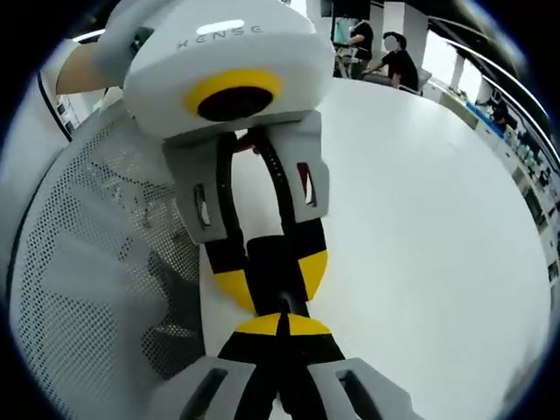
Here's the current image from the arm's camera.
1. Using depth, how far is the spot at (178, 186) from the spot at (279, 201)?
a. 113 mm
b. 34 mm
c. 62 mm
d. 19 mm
c
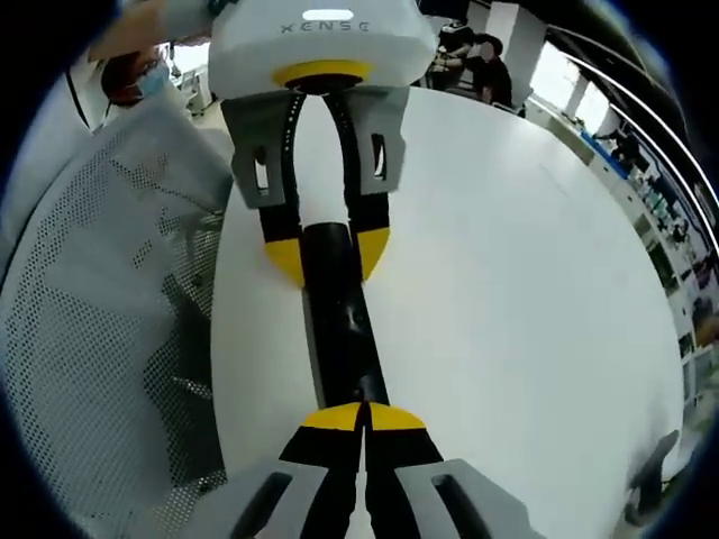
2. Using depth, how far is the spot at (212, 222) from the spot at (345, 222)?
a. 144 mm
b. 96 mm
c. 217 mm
a
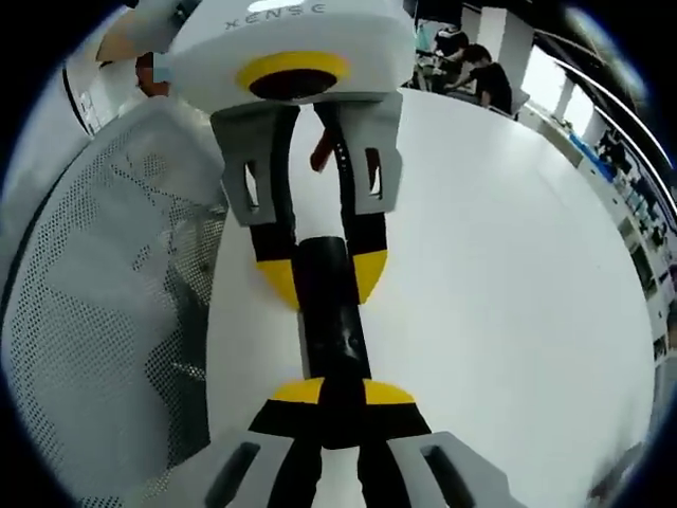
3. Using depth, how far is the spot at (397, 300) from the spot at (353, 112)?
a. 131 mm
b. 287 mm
a
